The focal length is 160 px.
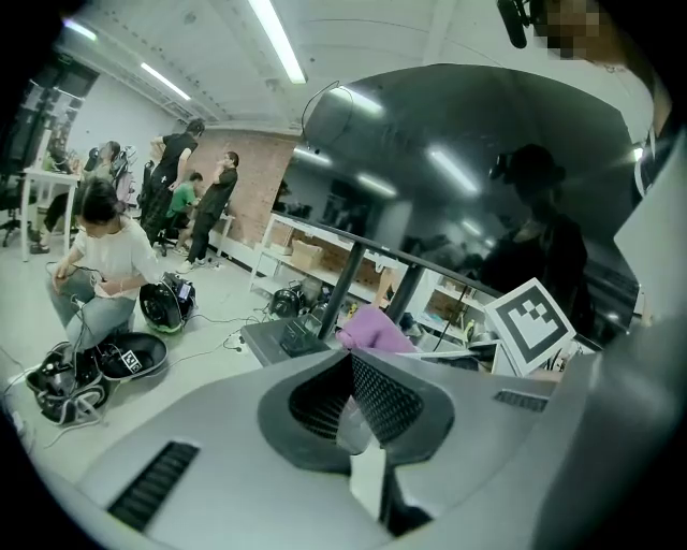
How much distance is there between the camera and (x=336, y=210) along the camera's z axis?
0.48 meters

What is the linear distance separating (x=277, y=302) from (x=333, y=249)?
4.076 ft

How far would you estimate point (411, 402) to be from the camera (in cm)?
5.6

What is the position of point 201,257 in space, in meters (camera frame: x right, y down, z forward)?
(-2.049, -0.195, 1.868)

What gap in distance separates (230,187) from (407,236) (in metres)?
2.39

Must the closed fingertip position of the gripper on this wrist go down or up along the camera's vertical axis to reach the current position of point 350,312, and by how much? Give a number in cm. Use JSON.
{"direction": "down", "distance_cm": 47.6}

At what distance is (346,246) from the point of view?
1755mm

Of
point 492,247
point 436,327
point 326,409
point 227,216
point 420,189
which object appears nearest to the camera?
point 326,409

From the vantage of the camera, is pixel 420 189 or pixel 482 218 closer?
pixel 482 218

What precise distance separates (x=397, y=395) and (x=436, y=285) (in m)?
1.89

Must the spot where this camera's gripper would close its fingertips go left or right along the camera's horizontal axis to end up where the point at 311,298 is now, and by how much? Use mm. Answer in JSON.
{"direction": "left", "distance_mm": 394}

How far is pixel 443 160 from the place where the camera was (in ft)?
1.00

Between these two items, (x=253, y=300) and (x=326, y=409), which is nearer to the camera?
(x=326, y=409)

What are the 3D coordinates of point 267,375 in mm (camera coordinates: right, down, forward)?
(-40, 55, 71)

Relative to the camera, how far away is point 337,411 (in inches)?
3.35

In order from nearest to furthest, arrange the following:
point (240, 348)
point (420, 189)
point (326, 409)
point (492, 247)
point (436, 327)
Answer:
point (326, 409)
point (492, 247)
point (420, 189)
point (240, 348)
point (436, 327)

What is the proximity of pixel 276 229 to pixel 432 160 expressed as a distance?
2.63 metres

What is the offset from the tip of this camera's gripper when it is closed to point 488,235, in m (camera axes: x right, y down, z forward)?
(0.281, -0.124, 0.148)

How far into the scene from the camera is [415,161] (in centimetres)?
34.4

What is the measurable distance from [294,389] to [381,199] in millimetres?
429

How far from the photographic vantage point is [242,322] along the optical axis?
1311 millimetres

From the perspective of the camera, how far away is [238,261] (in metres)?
2.63

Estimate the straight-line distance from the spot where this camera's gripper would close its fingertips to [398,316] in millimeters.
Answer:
404

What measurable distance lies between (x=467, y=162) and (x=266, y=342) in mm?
724

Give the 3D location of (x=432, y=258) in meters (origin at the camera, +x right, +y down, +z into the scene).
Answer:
(0.189, -0.027, 0.325)

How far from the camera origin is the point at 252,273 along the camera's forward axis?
191.1 cm
